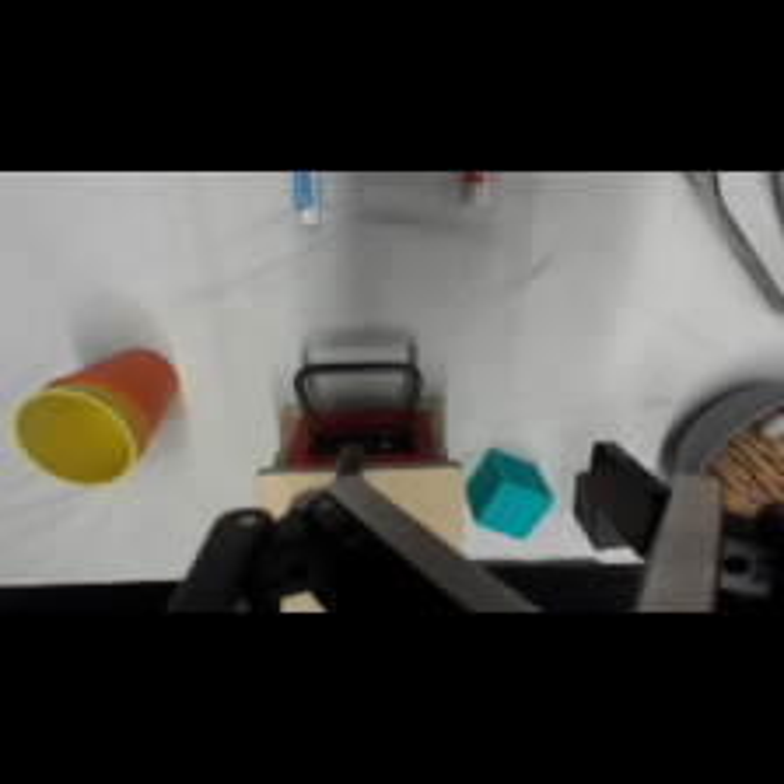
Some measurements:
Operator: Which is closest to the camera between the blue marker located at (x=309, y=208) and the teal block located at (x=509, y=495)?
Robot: blue marker
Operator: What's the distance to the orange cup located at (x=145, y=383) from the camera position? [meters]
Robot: 0.334
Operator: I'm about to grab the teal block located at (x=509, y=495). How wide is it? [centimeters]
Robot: 7.3
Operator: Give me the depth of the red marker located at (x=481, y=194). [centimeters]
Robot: 31.8
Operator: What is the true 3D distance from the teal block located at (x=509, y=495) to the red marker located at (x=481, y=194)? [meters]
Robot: 0.265
